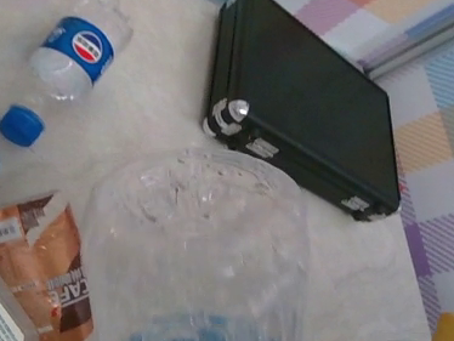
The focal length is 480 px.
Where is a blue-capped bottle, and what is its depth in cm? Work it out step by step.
Location: (86, 40)
Edges: (38, 49), (88, 90)
Apparent size = sqrt((88 - 38)^2 + (90 - 49)^2) = 65 px
Physical size: about 5.0 cm
Distance from the camera = focal length * physical size / apparent size = 480 * 5.0 / 65 = 36.9 cm
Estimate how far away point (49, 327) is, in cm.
30.7
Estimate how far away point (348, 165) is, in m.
0.576
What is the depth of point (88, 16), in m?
0.409
